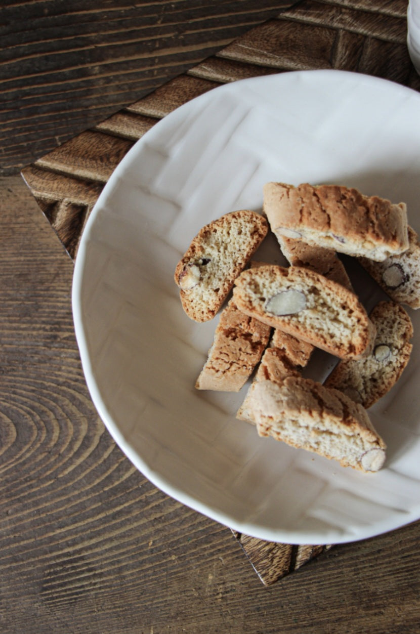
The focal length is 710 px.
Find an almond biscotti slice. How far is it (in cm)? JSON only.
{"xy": [337, 219], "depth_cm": 34.7}
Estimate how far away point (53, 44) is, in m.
0.433
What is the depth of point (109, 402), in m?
0.369
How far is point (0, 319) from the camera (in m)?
0.434
